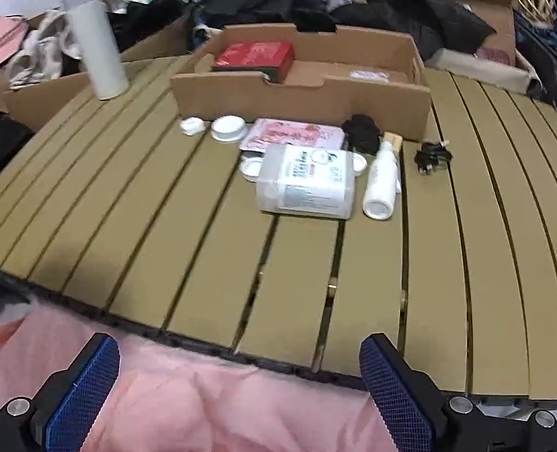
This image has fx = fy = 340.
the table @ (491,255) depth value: 266 millimeters
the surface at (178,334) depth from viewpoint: 238 millimeters
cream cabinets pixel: No cream cabinets visible
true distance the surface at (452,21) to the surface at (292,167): 468 millimeters
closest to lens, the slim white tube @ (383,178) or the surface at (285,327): The surface at (285,327)
